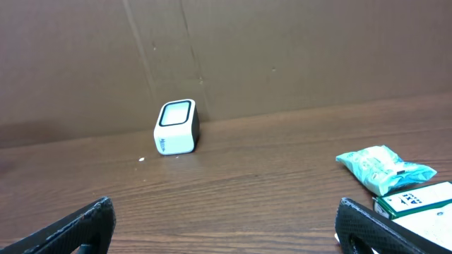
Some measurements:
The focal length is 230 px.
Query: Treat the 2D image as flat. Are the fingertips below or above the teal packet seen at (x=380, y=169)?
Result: below
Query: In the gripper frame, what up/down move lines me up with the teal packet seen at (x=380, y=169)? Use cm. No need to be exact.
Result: down: 10 cm
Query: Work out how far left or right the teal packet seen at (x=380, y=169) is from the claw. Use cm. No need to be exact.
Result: right: 20 cm
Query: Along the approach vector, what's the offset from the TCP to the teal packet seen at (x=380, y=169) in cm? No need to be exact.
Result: around 18 cm
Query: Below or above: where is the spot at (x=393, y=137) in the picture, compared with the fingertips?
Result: above
